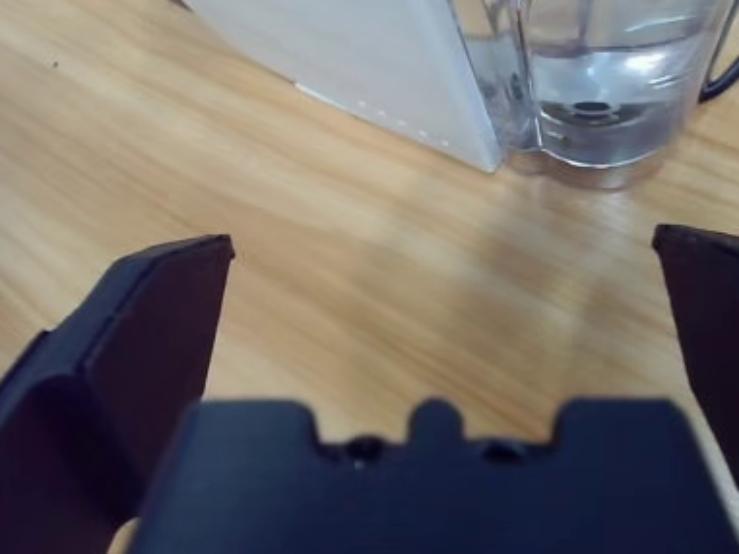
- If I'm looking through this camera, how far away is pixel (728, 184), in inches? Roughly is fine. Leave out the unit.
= 9
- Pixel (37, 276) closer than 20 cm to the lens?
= no
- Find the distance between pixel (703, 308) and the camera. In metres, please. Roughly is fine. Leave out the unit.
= 0.10
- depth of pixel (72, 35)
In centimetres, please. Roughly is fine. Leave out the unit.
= 38
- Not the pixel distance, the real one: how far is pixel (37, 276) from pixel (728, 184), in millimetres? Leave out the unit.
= 361
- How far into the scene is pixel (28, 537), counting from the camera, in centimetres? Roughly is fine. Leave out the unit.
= 7
